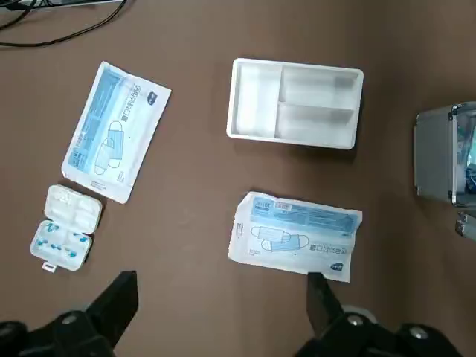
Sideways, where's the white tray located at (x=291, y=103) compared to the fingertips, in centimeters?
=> right 10.1 cm
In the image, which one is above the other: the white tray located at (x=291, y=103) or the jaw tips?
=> the white tray located at (x=291, y=103)
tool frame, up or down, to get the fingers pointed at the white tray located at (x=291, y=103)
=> up
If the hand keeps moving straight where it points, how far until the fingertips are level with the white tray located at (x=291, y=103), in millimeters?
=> ~412 mm
